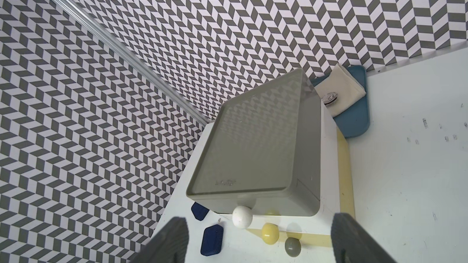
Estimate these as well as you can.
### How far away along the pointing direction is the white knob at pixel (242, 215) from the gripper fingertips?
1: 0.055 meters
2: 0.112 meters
2

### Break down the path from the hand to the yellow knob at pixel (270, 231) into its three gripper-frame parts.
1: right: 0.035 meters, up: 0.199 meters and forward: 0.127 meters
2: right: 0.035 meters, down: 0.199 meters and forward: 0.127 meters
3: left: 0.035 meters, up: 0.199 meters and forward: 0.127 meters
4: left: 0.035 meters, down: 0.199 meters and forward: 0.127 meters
2

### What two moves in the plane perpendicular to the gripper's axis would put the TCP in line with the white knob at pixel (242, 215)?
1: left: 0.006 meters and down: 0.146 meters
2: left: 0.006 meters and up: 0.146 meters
1

